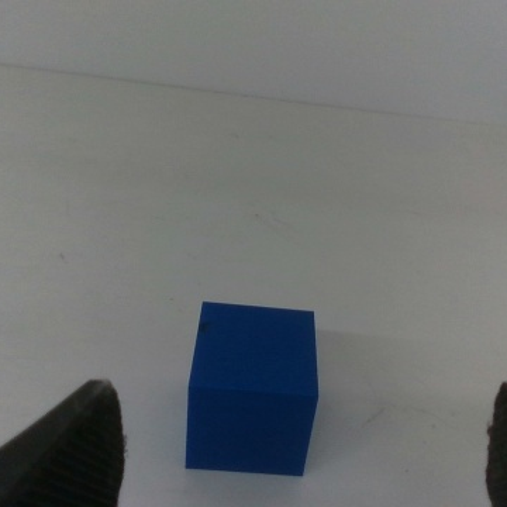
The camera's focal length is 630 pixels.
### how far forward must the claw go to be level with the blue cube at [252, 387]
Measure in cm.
10.6 cm

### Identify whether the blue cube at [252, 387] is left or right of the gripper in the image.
left

